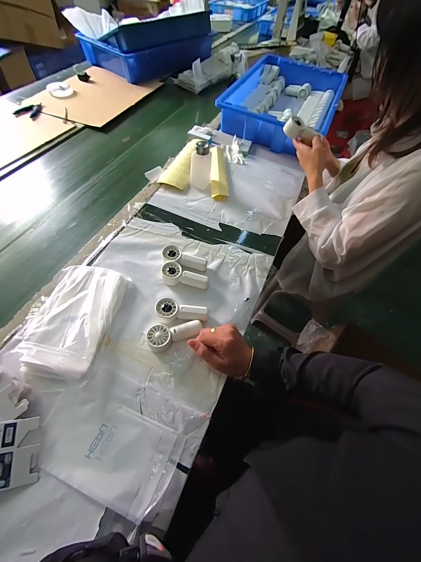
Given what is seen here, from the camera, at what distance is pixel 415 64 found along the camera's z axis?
382 mm

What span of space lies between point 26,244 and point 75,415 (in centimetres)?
46.9

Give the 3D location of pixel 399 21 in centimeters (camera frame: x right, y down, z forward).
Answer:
(30.4, -41.7, 36.8)

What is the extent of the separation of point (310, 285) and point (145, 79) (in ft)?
4.15

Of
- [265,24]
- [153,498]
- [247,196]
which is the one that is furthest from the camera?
[265,24]

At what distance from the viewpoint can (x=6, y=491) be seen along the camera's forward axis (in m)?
0.33

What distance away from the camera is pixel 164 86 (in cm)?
113.2

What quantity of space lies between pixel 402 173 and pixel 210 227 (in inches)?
16.82

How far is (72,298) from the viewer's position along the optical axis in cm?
48.6

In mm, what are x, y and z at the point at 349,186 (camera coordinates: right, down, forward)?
(353, -240, 581)

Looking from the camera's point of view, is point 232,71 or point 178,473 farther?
point 232,71

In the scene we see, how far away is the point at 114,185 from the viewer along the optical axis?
733mm

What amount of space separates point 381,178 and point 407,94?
0.14 metres

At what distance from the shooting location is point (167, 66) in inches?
45.08

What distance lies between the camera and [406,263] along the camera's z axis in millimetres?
1727

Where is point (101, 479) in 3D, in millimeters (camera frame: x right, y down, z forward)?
(-163, 297, 343)

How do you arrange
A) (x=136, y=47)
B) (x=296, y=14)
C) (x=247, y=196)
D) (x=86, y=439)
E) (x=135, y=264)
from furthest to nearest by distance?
(x=296, y=14) → (x=136, y=47) → (x=247, y=196) → (x=135, y=264) → (x=86, y=439)

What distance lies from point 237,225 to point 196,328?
33.6 centimetres

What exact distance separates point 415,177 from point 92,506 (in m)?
0.78

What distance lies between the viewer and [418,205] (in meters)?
0.46

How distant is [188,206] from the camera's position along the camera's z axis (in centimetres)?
67.8

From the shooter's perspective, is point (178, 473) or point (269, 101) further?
point (269, 101)

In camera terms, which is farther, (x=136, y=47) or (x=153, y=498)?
(x=136, y=47)
